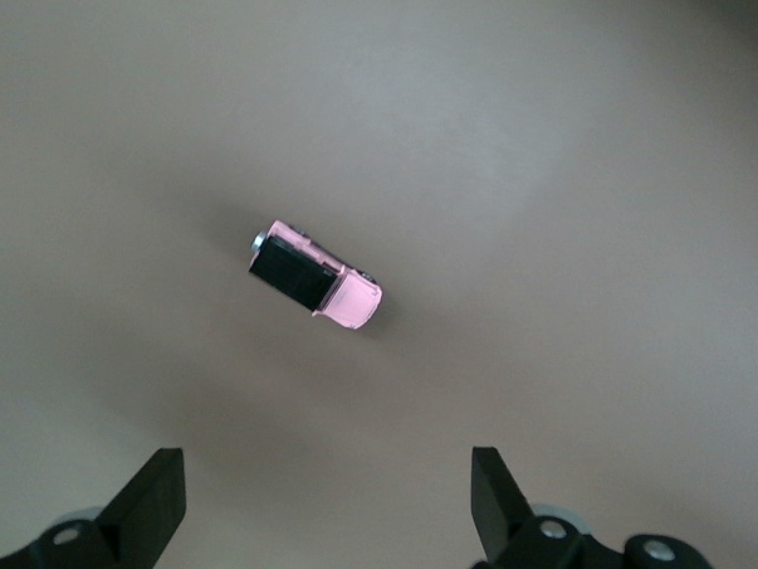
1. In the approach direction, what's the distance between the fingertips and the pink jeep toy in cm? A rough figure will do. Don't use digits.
twenty-nine centimetres
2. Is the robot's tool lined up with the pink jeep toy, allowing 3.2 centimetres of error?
yes
